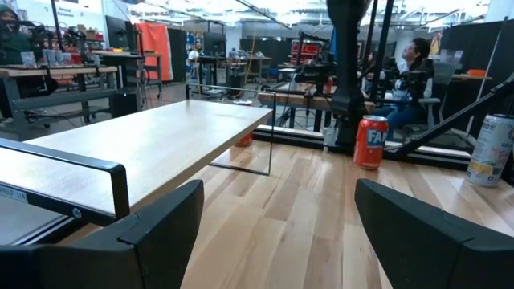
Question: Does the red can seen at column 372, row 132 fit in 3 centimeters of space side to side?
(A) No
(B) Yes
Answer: (A)

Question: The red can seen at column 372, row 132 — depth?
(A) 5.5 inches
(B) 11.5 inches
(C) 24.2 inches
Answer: (C)

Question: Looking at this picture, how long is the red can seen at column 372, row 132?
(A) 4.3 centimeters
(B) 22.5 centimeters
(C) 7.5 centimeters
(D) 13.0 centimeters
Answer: (D)

